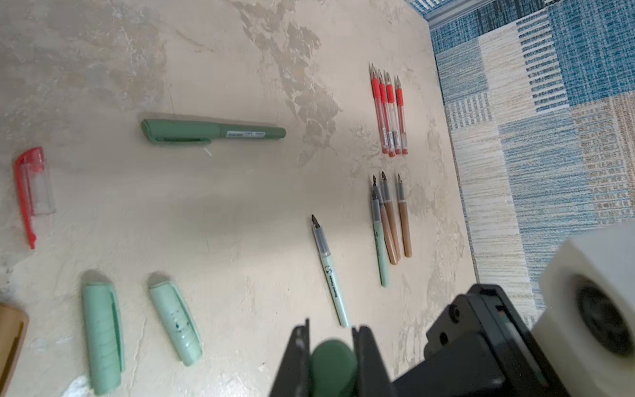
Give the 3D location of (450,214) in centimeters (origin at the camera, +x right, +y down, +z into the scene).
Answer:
(29.0, 2.9, 69.7)

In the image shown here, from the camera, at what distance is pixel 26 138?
0.191 metres

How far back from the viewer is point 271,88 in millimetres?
336

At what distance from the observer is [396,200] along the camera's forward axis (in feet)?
1.697

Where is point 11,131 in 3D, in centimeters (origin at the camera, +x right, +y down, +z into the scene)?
(-17.1, -3.6, 18.6)

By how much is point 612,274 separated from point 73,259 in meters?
0.252

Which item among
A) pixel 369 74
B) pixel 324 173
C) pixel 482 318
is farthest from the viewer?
pixel 369 74

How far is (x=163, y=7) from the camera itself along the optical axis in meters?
0.257

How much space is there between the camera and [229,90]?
297 millimetres

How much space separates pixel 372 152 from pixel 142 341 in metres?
0.354

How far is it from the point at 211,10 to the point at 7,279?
23.8 cm

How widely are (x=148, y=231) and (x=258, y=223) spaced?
0.094 meters

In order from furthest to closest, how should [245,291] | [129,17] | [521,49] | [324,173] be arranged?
[521,49], [324,173], [245,291], [129,17]

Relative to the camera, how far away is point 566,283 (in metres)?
0.098

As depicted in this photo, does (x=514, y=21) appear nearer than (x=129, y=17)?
No

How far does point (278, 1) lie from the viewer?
36.1 centimetres

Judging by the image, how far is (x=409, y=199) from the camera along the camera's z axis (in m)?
0.549

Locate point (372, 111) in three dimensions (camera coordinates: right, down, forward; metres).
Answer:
(0.087, -0.131, 0.496)

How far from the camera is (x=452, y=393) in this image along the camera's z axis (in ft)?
0.412

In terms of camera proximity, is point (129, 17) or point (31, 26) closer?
point (31, 26)

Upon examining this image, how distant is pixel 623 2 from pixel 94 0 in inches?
34.11

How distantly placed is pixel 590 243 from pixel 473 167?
776 millimetres

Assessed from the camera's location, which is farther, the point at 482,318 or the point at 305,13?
the point at 305,13
